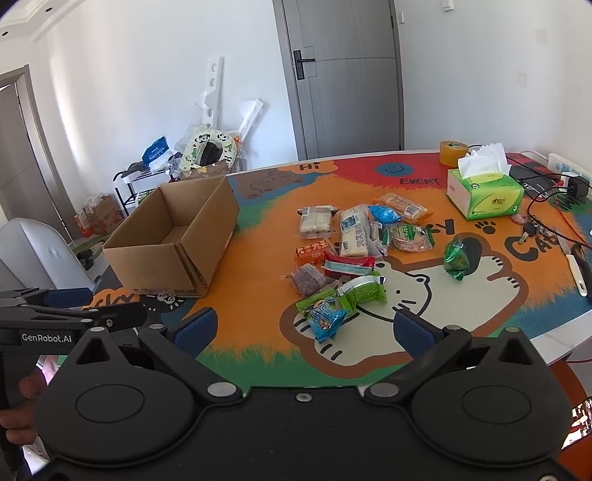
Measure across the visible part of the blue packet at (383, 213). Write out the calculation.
Real span ≈ 5.1 cm
Edges: (370, 205), (396, 222)
Span in the image = √((396 − 370)² + (222 − 205)²) = 31 px
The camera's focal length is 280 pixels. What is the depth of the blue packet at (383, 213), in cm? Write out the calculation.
Depth = focal length × real span ÷ span in the image = 280 × 5.1 ÷ 31 = 46.1 cm
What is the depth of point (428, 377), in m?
0.060
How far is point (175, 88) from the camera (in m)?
1.704
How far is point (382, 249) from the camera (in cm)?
38.5
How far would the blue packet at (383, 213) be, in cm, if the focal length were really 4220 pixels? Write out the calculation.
Depth = focal length × real span ÷ span in the image = 4220 × 5.1 ÷ 31 = 694.3 cm
